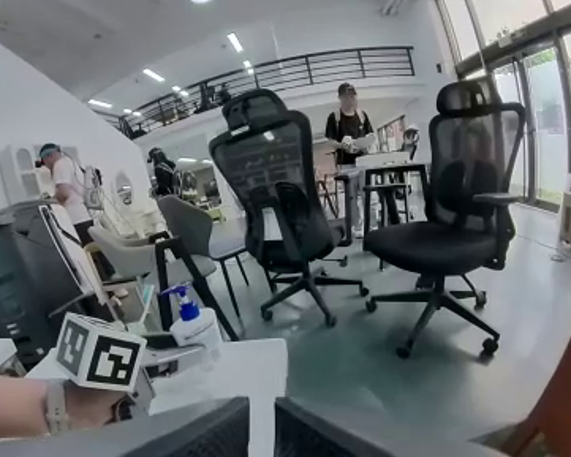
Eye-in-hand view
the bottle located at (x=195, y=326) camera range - 310 millimetres
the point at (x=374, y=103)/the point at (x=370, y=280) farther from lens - the point at (x=374, y=103)
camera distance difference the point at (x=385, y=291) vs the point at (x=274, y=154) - 376 millimetres
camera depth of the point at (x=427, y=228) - 1098 millimetres
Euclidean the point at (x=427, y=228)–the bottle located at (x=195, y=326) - 1149 millimetres
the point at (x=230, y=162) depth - 1117 millimetres
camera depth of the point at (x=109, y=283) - 1236 millimetres
